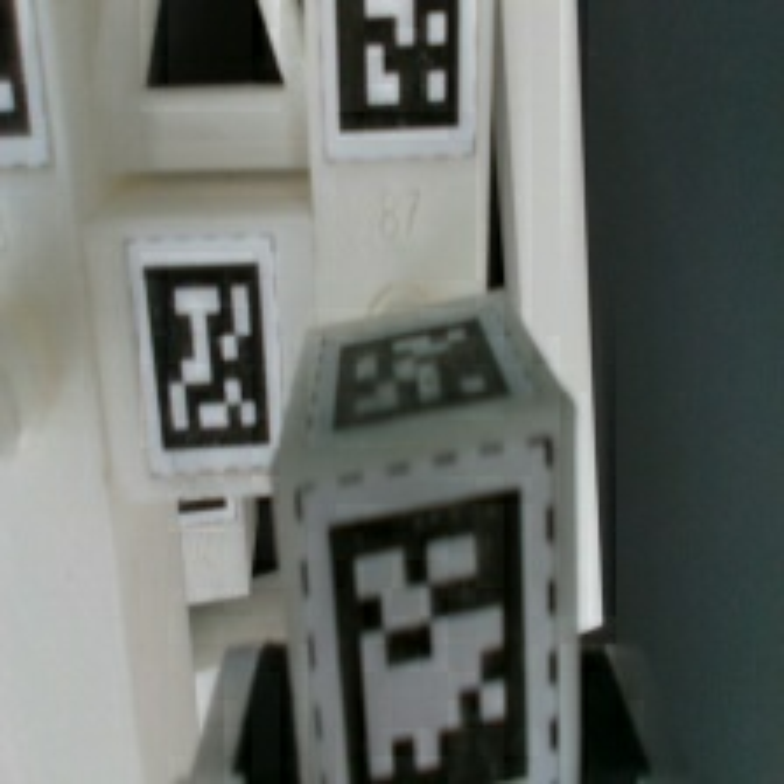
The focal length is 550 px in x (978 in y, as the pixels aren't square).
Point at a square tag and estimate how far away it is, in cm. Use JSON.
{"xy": [204, 313], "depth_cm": 9.9}
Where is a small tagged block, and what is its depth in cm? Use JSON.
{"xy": [22, 127], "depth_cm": 9.1}
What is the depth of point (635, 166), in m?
0.19
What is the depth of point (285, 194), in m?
0.10
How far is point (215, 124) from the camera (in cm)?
10.1
